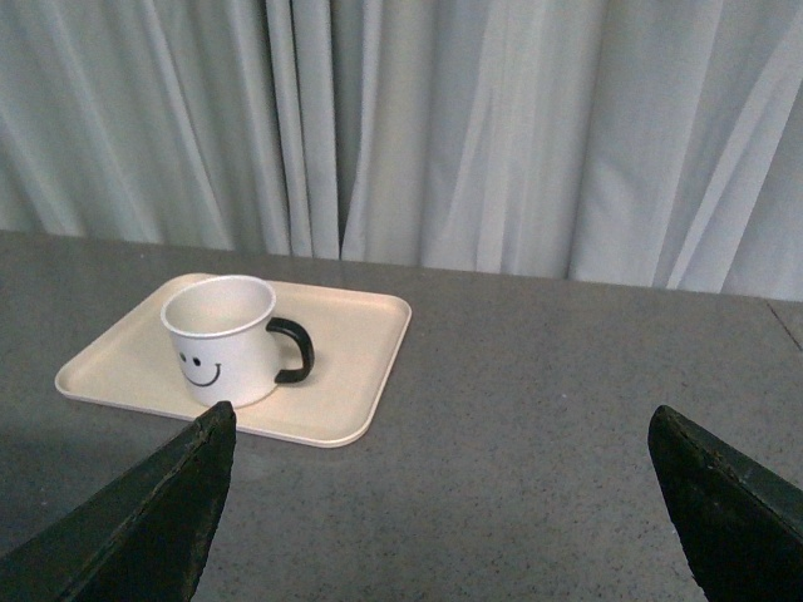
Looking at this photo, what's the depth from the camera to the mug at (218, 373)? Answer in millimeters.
I'd estimate 414mm.

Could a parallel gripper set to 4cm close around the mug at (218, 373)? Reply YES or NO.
NO

